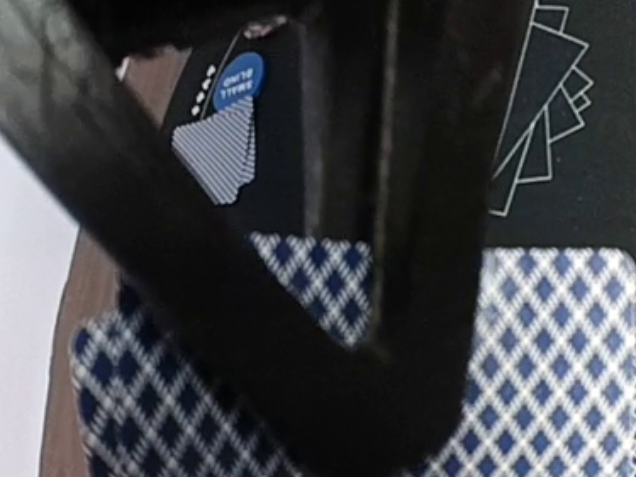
Q: At what distance from the camera does the blue disc at (239,87) appear, in inches?
A: 15.0 inches.
Q: Guess how far the surface at (482,284) is from the lens. Answer in inches.
A: 2.4 inches.
Q: From this vantage point, how far off is the surface at (282,136), in inches?
A: 13.6 inches.
Q: What's the depth of the surface at (565,230) in this frame, in inches?
A: 8.7 inches.
Q: What's the distance to the surface at (231,197) from the camera position, in inches?
A: 14.1 inches.
